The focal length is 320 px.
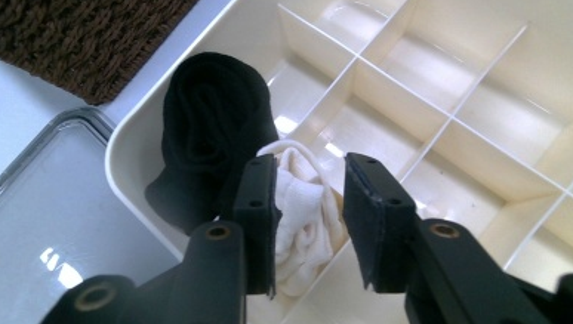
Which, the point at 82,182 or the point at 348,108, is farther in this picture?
the point at 82,182

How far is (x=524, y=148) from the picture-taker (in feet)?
0.63

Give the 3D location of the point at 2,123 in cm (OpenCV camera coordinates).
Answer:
(-23.3, -3.2, 25.9)

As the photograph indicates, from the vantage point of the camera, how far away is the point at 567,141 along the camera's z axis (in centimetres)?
18.2

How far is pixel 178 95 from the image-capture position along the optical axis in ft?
0.49

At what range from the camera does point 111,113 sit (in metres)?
0.24

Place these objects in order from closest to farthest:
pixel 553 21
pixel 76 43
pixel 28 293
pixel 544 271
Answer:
pixel 553 21 → pixel 544 271 → pixel 76 43 → pixel 28 293

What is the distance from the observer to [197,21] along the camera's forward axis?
0.25m

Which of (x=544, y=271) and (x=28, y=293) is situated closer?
(x=544, y=271)

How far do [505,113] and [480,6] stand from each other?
6.7cm

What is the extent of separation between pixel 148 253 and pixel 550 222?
24.0cm

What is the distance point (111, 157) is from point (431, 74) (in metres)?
0.20

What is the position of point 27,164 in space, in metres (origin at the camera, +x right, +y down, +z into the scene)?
(-0.201, 0.002, 0.245)

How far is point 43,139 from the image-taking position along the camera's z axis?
247mm

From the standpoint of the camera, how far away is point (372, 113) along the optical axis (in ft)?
0.69

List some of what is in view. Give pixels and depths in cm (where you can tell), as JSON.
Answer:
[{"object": "rolled black sock", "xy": [213, 132], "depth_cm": 15.3}, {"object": "white sock", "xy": [302, 228]}, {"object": "brown wicker basket", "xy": [80, 28], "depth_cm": 19.6}, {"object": "white divided organiser box", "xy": [486, 117], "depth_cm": 19.9}, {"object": "clear plastic lid", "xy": [43, 206]}]

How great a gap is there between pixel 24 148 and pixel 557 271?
370 mm

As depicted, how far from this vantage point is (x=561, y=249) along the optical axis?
178mm
